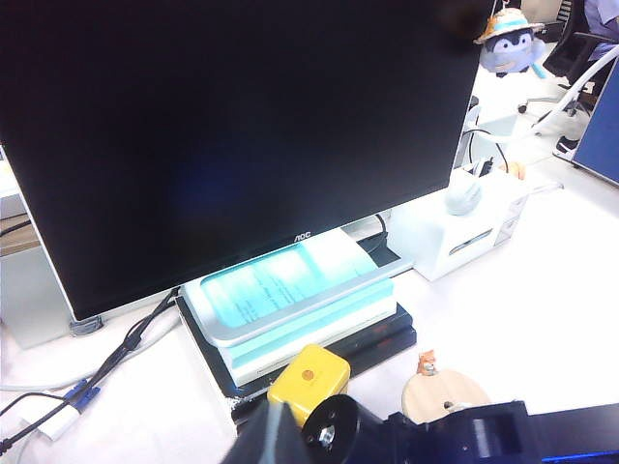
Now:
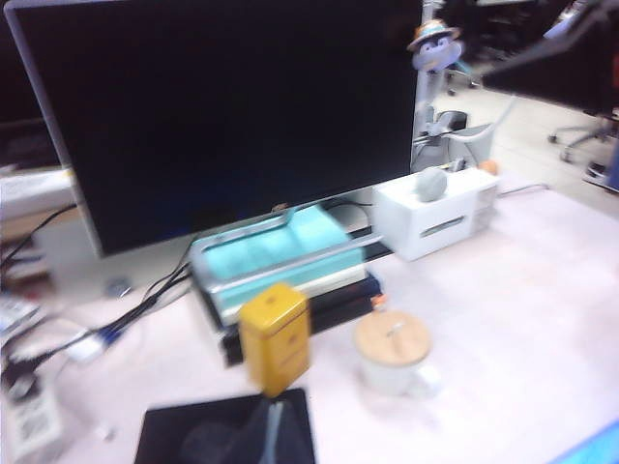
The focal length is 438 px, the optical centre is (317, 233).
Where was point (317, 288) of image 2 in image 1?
[342, 331]
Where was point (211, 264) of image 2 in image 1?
[214, 301]
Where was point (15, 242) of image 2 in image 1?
out of view
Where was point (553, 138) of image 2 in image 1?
[524, 109]
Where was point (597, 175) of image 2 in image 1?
[567, 151]
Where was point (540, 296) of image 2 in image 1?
[580, 327]
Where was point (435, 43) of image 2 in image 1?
[515, 41]
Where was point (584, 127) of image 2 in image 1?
[553, 98]
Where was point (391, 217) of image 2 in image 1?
[418, 233]
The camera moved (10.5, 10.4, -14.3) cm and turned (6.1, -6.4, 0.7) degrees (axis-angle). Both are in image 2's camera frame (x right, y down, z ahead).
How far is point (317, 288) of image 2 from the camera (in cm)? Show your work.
Same point in image 1: (342, 331)
Lens distortion: small
Corrected for the turn = (342, 331) rotated by (-6.1, 6.4, -0.7) degrees = (395, 382)
Disparity in y = 382 - 288 = 94 px
Pixels from centre = 382 - 233 = 149 px
Depth = (focal length · move down - pixels from centre · move ahead) / disparity = (438 · 10.4 - 149 · (-14.3)) / 94 = (4555.2 - (-2130.7)) / 94 = 6685.9 / 94 = 71.1 cm
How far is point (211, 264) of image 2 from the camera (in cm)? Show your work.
Same point in image 1: (214, 301)
Lens distortion: small
Corrected for the turn = (214, 301) rotated by (-6.1, 6.4, -0.7) degrees = (264, 349)
Disparity in y = 349 - 264 = 85 px
Pixels from centre = 349 - 233 = 116 px
Depth = (focal length · move down - pixels from centre · move ahead) / disparity = (438 · 10.4 - 116 · (-14.3)) / 85 = (4555.2 - (-1658.8)) / 85 = 6214 / 85 = 73.1 cm
